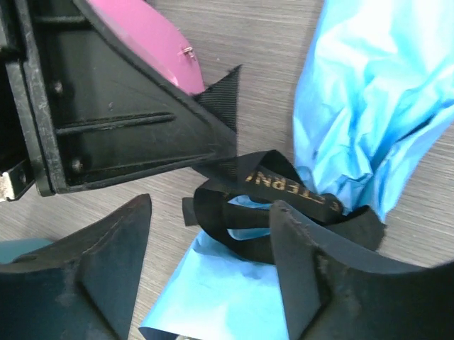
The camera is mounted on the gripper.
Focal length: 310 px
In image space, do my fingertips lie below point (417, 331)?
No.

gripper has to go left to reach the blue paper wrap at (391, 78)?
no

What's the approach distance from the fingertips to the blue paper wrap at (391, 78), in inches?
Only counting the approach direction, the blue paper wrap at (391, 78) is forward of the fingertip plane by 3.9in.

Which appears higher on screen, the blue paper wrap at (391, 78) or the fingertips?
The blue paper wrap at (391, 78) is higher in the picture.

